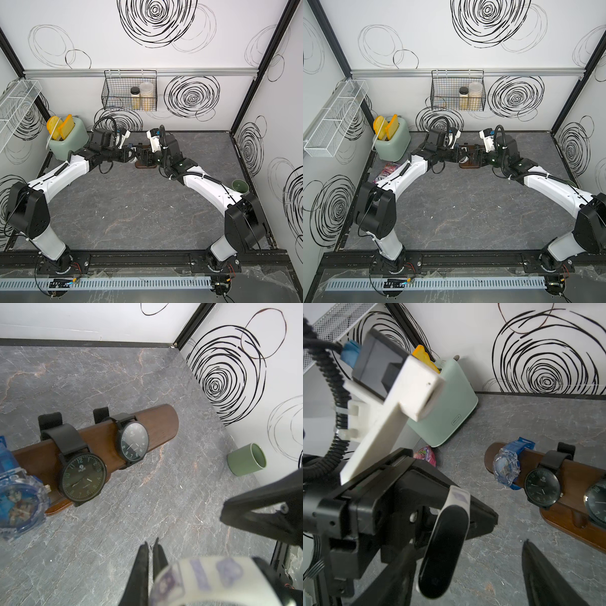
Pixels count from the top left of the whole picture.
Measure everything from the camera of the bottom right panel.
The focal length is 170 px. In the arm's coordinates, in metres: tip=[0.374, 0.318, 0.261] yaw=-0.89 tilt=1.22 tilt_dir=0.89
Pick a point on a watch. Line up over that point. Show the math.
Watch: pixel (444, 544)
Where the gripper would land: (548, 587)
Offset right in the image: about -0.012 m
Offset up in the image: about 0.002 m
Image right, in the arm's axes = (cos(yaw), sin(yaw)) = (cos(-0.89), sin(-0.89)) = (0.629, -0.777)
Image up, in the arm's axes = (-sin(yaw), cos(yaw)) = (0.777, 0.629)
Move = offset right * image right + offset up * image up = -0.012 * (0.629, -0.777) + 0.002 * (0.777, 0.629) = (-0.006, 0.011) m
Goal = tip + move = (0.374, 0.318) + (-0.006, 0.011) = (0.368, 0.329) m
Length of the move = sqrt((-0.006)^2 + 0.011^2) = 0.013 m
Lined up before the move (within 0.02 m)? 0.013 < 0.02, so yes
